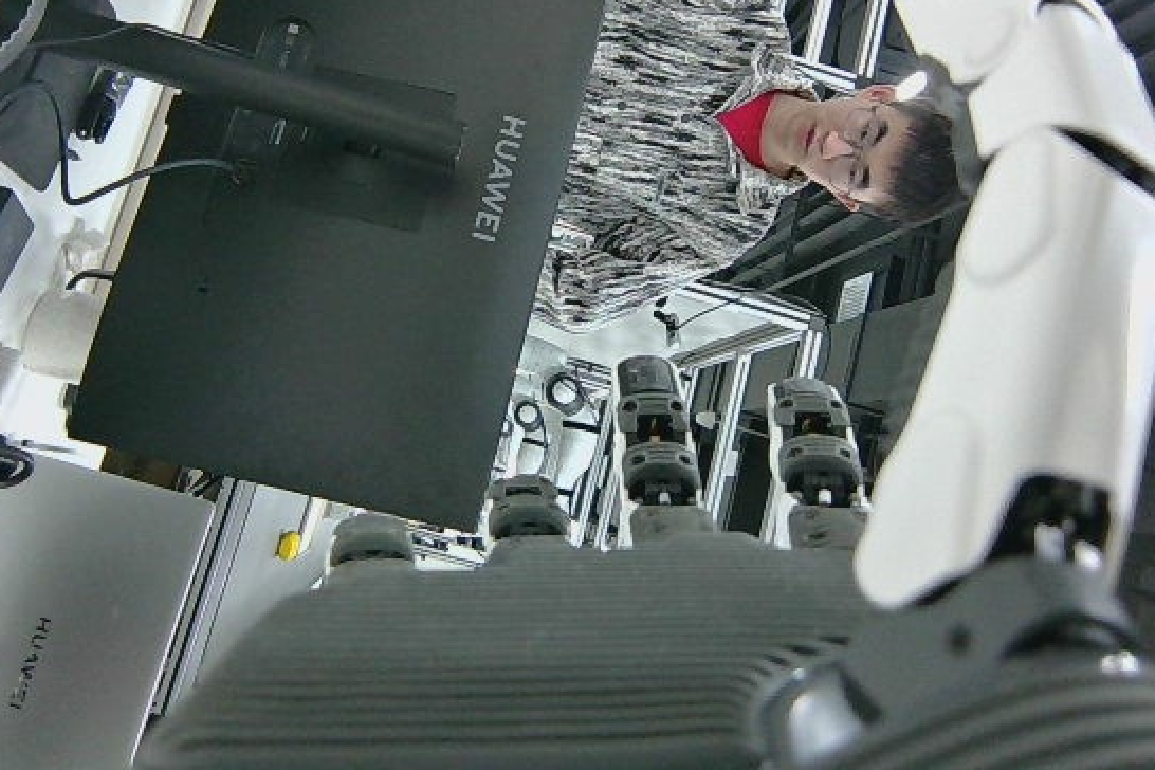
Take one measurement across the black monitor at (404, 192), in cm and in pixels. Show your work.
True size ≈ 31.5 cm
Opposite edges: (167, 133), (549, 229)
Size in the image = √((549 − 167)² + (229 − 133)²) = 394 px
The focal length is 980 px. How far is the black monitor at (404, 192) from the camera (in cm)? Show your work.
Depth = focal length × true size ÷ size in the image = 980 × 31.5 ÷ 394 = 78.4 cm
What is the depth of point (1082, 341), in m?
0.15
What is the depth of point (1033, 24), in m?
0.19
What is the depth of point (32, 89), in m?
0.72
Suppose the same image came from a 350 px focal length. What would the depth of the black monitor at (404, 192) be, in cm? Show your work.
Depth = focal length × true size ÷ size in the image = 350 × 31.5 ÷ 394 = 28.0 cm
